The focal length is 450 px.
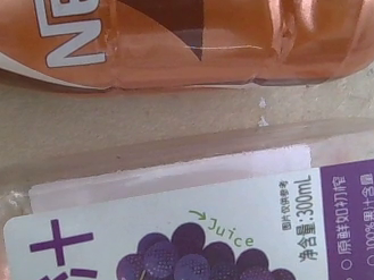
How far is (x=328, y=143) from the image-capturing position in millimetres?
111

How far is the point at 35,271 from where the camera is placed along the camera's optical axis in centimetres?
9.4

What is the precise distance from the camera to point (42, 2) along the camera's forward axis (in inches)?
3.25

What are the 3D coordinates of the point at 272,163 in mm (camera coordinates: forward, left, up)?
(107, -20, -6)

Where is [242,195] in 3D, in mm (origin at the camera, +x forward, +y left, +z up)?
(105, -13, -13)

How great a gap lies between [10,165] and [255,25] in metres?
0.085

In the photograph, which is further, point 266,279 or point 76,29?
point 266,279

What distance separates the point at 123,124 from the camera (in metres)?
0.141

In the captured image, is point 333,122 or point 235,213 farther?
point 333,122

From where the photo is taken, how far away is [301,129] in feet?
0.513

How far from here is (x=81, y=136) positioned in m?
0.138

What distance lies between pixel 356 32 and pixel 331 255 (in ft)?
0.173

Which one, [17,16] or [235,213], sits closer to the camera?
[17,16]

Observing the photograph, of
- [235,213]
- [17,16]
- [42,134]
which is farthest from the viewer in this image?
[42,134]

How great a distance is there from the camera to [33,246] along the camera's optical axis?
0.094m

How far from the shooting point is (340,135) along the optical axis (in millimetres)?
113

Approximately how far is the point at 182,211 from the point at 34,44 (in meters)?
0.048

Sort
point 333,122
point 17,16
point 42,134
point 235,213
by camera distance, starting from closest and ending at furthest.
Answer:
point 17,16, point 235,213, point 42,134, point 333,122

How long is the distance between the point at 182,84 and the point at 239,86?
0.052 feet

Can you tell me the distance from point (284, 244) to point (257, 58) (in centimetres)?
4.4

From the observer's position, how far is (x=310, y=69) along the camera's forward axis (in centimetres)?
10.3

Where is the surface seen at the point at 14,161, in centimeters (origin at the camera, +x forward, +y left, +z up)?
(13.3, 5.3, -0.7)
